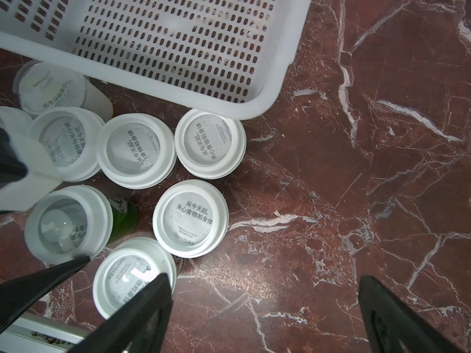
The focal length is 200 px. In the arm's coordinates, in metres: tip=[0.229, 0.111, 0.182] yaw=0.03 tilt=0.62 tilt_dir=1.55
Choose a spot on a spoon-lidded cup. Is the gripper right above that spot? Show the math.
Spoon-lidded cup: pixel (67, 223)
Where the gripper would land: (260, 234)
Error right in the image ≈ -0.195 m
Error up in the image ≈ 0.019 m
Image right, in the arm's axes = (cos(yaw), sin(yaw)) = (cos(0.03), sin(0.03)) = (1.000, 0.030)
Image up, in the arm's axes = (-sin(yaw), cos(yaw)) = (-0.030, 1.000)
Move = error right × image right + error up × image up = -0.195 × (1.000, 0.030) + 0.019 × (-0.030, 1.000) = (-0.196, 0.013) m
New position = tip + move = (0.229, 0.111) + (-0.196, 0.013) = (0.033, 0.124) m
Distance to move = √((-0.196)² + 0.013²) = 0.196 m
Lined up (within 0.02 m)? 0.196 ≥ 0.02, so no
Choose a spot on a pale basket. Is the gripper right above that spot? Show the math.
Pale basket: pixel (255, 110)
Where the gripper would land: (260, 234)
Error right in the image ≈ -0.007 m
Error up in the image ≈ 0.112 m
Image right, in the arm's axes = (cos(yaw), sin(yaw)) = (cos(0.03), sin(0.03)) = (1.000, 0.030)
Image up, in the arm's axes = (-sin(yaw), cos(yaw)) = (-0.030, 1.000)
Move = error right × image right + error up × image up = -0.007 × (1.000, 0.030) + 0.112 × (-0.030, 1.000) = (-0.010, 0.112) m
New position = tip + move = (0.229, 0.111) + (-0.010, 0.112) = (0.219, 0.223) m
Distance to move = √((-0.010)² + 0.112²) = 0.112 m
Lined up (within 0.02 m)? 0.112 ≥ 0.02, so no
